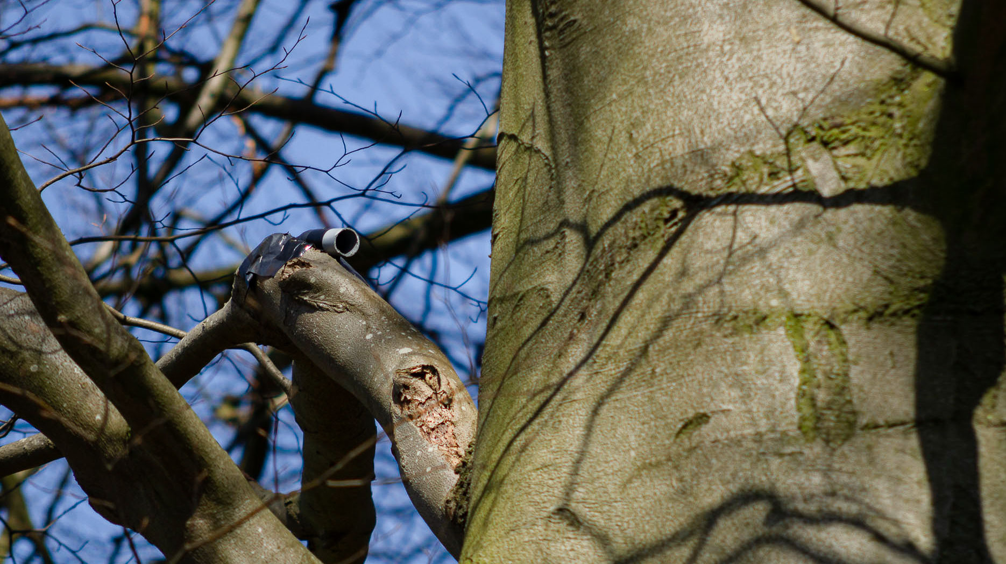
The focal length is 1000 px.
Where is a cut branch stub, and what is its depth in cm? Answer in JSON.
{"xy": [372, 368], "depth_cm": 132.6}
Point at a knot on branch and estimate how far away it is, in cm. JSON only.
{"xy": [429, 408], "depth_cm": 127.7}
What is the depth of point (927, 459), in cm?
86.2
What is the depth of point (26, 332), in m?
1.338
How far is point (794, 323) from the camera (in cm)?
91.7
